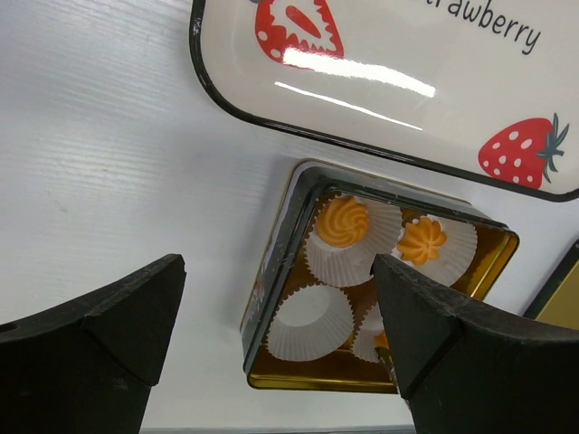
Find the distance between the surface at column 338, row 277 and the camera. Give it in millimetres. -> 274
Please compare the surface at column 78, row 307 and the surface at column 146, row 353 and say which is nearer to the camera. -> surface at column 78, row 307
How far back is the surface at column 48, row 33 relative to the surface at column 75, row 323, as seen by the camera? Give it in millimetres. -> 110
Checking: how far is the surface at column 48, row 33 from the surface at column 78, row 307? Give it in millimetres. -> 175
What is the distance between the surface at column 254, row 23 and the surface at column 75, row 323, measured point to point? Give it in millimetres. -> 189
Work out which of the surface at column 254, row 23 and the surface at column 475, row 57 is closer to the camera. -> surface at column 254, row 23
